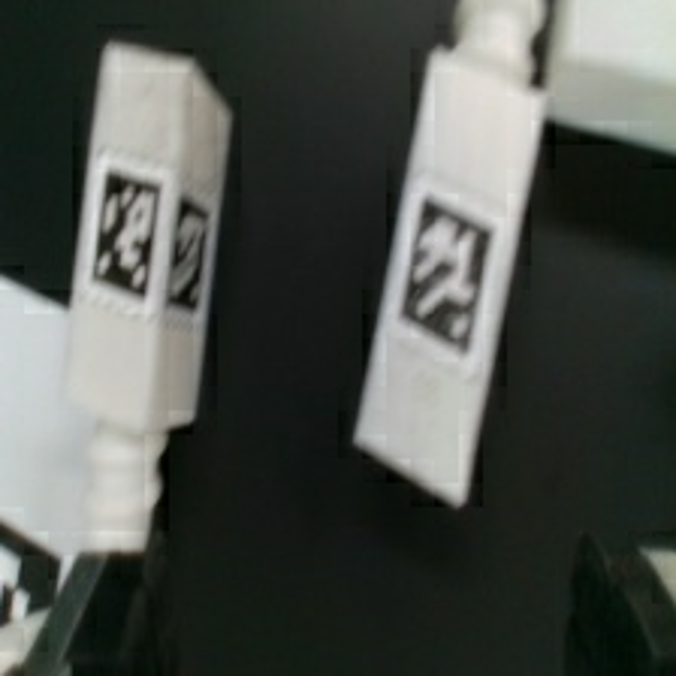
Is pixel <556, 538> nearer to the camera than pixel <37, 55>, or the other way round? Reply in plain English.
Pixel <556, 538> is closest.
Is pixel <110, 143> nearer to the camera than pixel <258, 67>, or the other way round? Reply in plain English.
Pixel <110, 143> is closest.
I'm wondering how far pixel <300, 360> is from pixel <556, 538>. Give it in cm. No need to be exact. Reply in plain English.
I get 9 cm.
